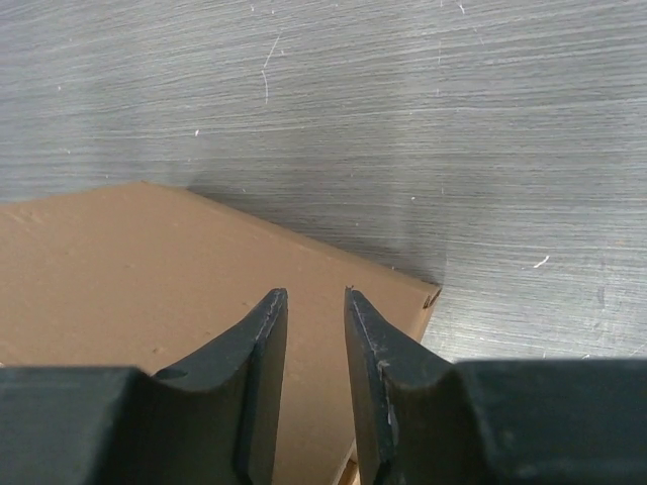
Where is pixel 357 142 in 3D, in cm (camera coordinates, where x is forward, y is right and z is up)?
(32.2, 3.2, 8.4)

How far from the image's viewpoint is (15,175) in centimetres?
49.4

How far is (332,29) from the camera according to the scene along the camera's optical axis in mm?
319

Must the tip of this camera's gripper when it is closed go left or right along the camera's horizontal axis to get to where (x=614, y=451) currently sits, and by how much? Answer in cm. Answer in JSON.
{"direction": "right", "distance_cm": 2.5}

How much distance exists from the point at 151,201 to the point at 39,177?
0.280 meters

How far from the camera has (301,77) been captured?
333 mm

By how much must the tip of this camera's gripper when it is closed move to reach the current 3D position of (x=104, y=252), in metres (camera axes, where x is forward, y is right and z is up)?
(0.088, -0.126, 0.015)

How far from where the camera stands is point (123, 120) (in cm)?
41.6

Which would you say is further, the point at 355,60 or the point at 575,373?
the point at 355,60

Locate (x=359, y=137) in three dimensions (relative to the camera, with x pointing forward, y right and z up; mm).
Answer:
(321, 33, 88)

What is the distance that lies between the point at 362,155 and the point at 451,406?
0.976ft

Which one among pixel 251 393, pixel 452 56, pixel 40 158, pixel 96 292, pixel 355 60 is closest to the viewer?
pixel 251 393

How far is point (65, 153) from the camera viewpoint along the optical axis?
1.494 ft

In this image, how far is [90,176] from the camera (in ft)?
1.457

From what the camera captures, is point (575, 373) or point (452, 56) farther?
point (452, 56)

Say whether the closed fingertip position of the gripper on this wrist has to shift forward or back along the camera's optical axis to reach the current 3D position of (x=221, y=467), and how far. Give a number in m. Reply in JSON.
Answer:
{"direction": "back", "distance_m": 0.085}

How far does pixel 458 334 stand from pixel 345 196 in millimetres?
143

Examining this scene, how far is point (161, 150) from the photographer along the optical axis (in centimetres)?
40.0

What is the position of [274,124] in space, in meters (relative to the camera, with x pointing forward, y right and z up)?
(0.348, -0.038, 0.107)

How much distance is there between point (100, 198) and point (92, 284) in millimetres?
101

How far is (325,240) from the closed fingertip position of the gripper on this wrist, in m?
0.195

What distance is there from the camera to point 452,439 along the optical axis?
0.128 ft

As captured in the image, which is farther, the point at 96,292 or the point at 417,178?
the point at 417,178

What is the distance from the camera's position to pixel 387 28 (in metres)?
0.302

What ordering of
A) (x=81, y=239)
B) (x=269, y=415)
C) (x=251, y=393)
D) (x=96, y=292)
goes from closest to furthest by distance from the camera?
1. (x=251, y=393)
2. (x=269, y=415)
3. (x=96, y=292)
4. (x=81, y=239)

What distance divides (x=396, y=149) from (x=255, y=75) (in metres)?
0.145

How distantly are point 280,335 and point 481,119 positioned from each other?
0.779 feet
